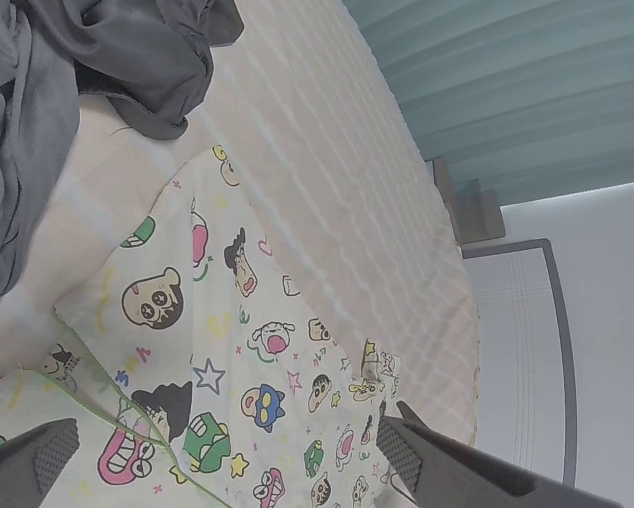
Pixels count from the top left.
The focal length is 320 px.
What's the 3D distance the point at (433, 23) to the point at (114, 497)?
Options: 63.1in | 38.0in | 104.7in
63.1in
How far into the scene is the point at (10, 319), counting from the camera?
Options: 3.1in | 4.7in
4.7in
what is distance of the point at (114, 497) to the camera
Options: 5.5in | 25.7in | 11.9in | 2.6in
5.5in
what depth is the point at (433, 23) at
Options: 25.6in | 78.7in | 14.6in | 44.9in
44.9in
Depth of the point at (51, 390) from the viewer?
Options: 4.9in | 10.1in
4.9in
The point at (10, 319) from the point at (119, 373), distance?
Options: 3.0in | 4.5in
3.0in
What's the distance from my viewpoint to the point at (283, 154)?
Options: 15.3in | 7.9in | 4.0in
15.3in
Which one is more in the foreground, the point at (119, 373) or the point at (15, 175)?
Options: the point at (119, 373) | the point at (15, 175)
the point at (15, 175)
